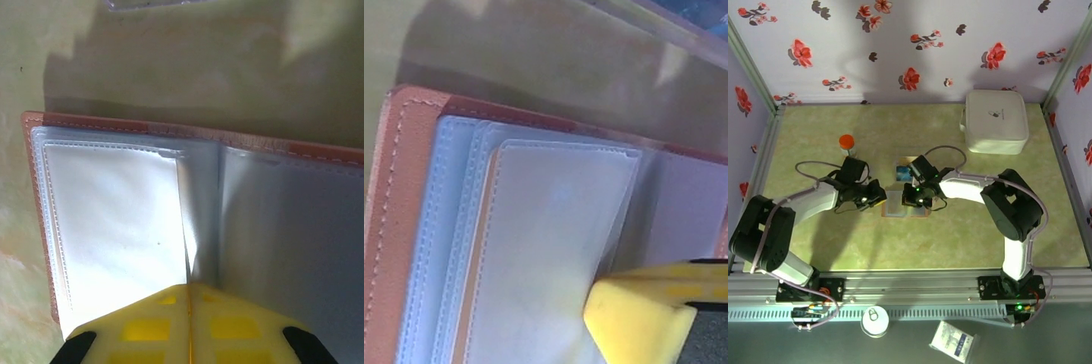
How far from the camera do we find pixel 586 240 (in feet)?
0.477

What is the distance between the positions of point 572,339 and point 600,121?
68mm

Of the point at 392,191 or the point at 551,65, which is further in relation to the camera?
the point at 551,65

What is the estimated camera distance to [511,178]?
122mm

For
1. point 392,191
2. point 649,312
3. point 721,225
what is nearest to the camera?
point 392,191

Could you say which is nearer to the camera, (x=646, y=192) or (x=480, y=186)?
(x=480, y=186)

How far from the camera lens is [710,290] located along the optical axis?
0.138 meters

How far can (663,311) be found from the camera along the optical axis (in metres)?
0.128

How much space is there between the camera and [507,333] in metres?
0.133

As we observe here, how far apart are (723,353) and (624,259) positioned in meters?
0.047

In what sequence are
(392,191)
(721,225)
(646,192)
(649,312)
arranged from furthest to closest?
(721,225) → (646,192) → (649,312) → (392,191)

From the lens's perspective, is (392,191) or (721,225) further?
(721,225)

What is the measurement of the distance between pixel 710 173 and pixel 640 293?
67 millimetres

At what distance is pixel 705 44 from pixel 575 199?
83 millimetres

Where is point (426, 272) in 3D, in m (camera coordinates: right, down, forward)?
(-0.028, 0.021, 0.115)

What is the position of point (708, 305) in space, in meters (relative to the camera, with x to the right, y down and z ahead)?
(0.041, 0.031, 0.127)

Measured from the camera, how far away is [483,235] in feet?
0.395

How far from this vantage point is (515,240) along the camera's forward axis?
12.7cm

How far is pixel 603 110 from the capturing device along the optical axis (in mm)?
155

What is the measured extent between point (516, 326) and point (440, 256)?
3.4cm

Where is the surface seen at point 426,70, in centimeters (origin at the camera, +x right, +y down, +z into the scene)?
(-2.7, -2.5, 11.3)

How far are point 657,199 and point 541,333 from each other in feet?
0.193

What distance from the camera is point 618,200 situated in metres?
0.151
